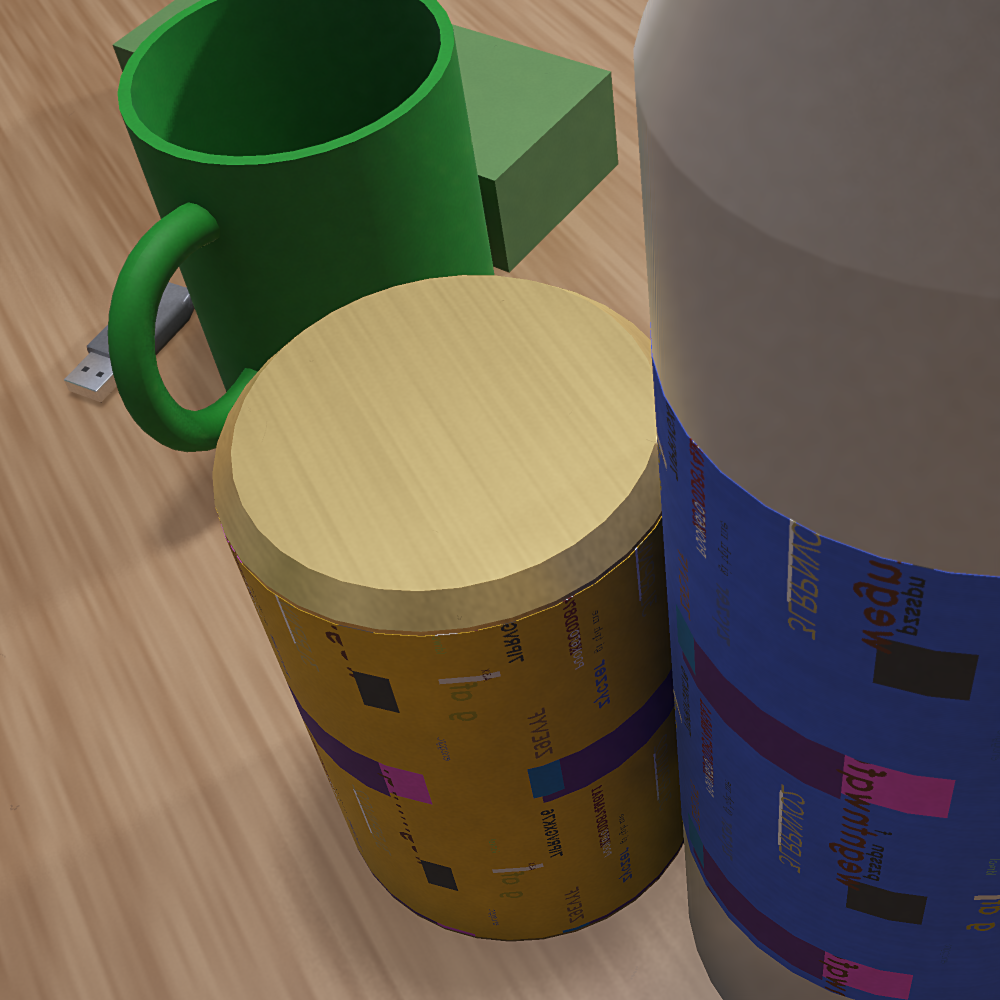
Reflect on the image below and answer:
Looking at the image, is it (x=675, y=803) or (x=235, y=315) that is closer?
(x=675, y=803)

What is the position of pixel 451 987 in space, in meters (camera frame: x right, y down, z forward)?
(-0.009, 0.093, 0.278)

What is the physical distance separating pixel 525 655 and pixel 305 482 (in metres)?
0.04

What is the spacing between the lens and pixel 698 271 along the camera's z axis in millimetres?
139

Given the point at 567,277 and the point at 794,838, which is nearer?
the point at 794,838

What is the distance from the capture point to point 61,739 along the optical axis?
327 millimetres

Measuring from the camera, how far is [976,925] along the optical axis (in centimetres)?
20.1

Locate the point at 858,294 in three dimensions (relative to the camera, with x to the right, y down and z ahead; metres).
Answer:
(0.030, -0.017, 0.123)

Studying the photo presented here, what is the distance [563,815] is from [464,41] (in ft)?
0.88

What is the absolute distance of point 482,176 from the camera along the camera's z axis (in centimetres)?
39.0

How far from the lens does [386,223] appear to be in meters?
0.33

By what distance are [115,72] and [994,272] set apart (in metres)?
0.45

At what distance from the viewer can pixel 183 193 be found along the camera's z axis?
320 mm

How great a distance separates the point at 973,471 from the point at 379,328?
12.5 cm

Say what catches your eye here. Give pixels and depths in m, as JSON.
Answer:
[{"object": "mug", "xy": [293, 205], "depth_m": 0.314}]

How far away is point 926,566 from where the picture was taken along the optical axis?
14.4 cm

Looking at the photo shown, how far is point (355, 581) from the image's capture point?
0.20m

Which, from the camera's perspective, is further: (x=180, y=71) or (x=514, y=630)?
(x=180, y=71)
